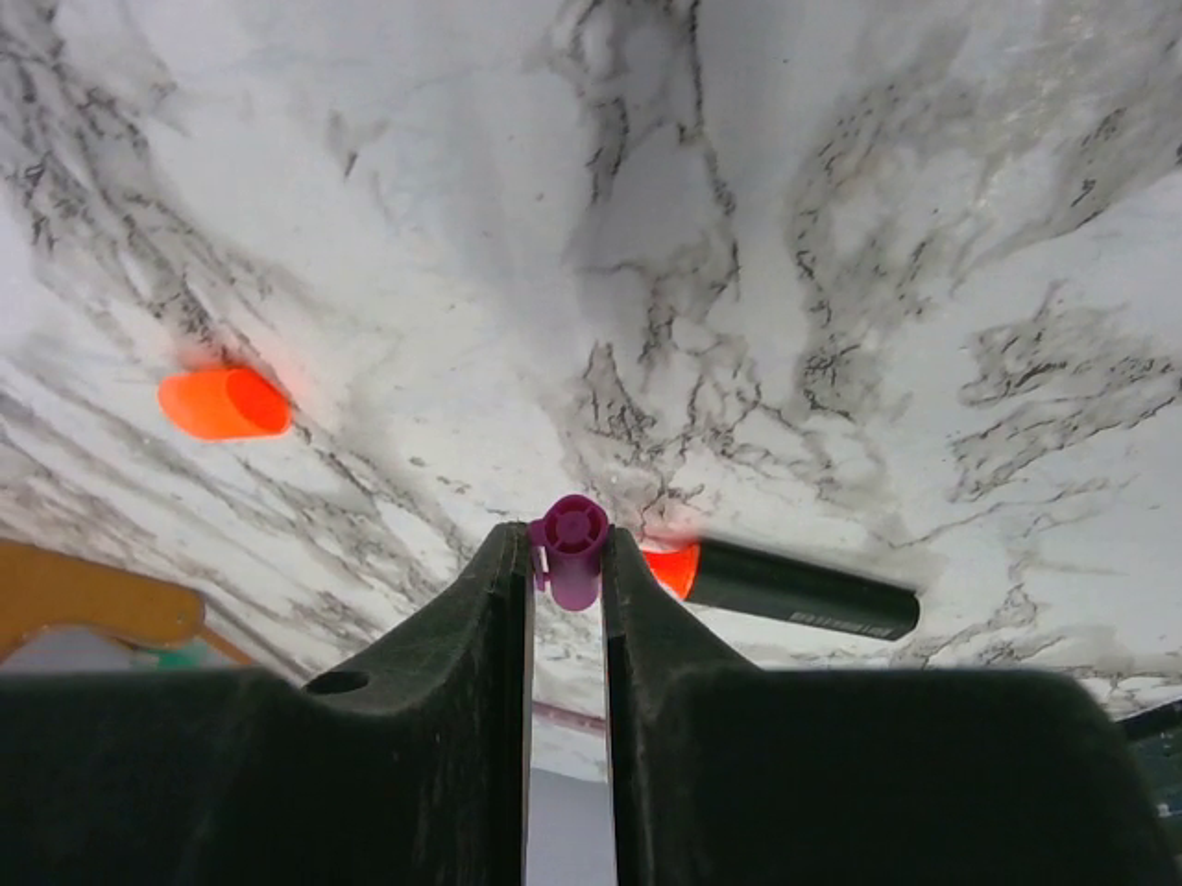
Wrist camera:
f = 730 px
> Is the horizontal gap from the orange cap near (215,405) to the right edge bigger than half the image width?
yes
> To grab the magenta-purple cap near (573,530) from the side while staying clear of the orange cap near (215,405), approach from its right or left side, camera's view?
right
